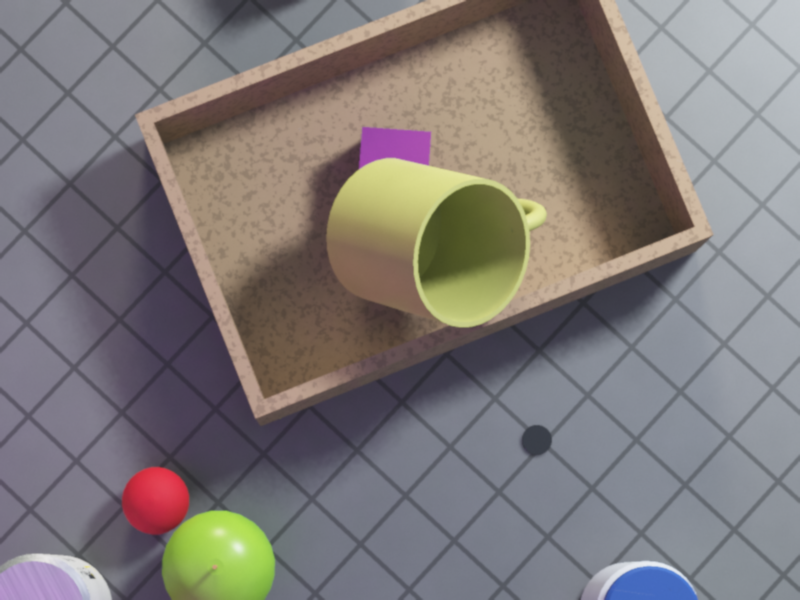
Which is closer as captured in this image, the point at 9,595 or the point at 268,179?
the point at 9,595

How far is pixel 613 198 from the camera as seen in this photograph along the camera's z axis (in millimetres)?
1515

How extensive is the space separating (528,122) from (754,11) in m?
0.165

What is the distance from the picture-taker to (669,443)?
59.07 inches

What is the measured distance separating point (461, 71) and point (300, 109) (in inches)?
4.20

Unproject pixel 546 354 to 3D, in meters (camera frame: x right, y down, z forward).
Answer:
(0.093, 0.035, 1.506)

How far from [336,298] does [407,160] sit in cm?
10.2

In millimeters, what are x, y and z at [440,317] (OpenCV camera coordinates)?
(24, 10, 1381)

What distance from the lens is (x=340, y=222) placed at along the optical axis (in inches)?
55.74

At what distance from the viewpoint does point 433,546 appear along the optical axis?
1490 mm

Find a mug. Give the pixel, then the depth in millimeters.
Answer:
[453, 246], 1465 millimeters

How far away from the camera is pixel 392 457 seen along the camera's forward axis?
4.909ft

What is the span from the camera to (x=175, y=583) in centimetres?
143.2

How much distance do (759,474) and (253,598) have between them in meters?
0.331

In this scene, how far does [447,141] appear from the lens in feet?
4.978

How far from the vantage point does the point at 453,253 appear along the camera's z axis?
1463 millimetres

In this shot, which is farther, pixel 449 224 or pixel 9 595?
pixel 449 224
